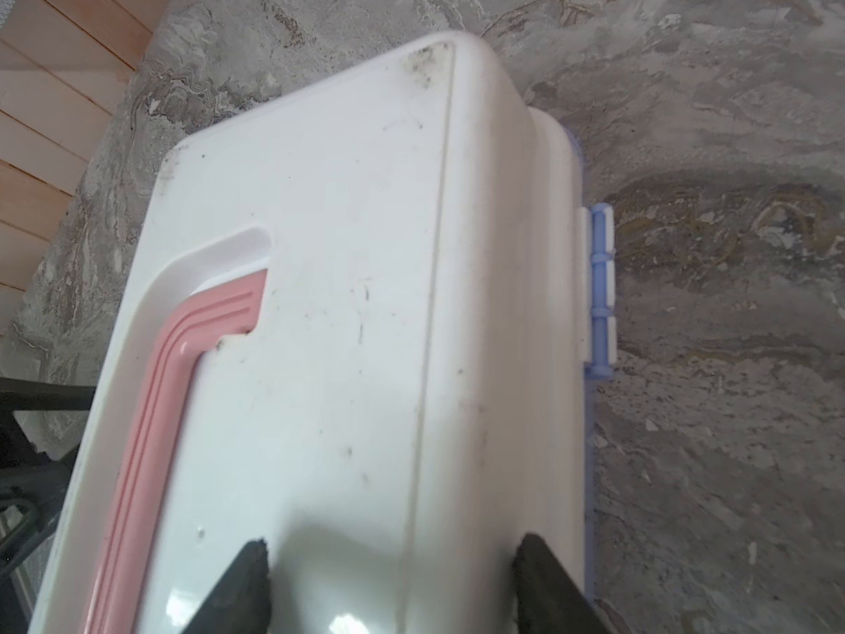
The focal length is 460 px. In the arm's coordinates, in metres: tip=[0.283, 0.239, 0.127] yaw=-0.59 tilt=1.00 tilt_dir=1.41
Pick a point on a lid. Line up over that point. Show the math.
Lid: at (360, 255)
Going straight down, the gripper lands at: (375, 567)
Offset right in the picture ≈ 0.003 m
Offset up in the picture ≈ 0.061 m
Picture right, in the arm's axes = (cos(yaw), sin(yaw)) = (cos(-0.59), sin(-0.59)) = (0.831, -0.556)
Picture up, in the arm's axes = (-sin(yaw), cos(yaw)) = (0.556, 0.831)
Move = offset right · picture right + offset up · picture up = 0.003 · (0.831, -0.556) + 0.061 · (0.556, 0.831) = (0.036, 0.049) m
Target = tip + move = (0.283, 0.239) + (0.036, 0.049) = (0.319, 0.288) m
Length of the move = √(0.036² + 0.049²) = 0.061 m
Lined up to begin with (within 0.02 m)? 0.061 ≥ 0.02, so no
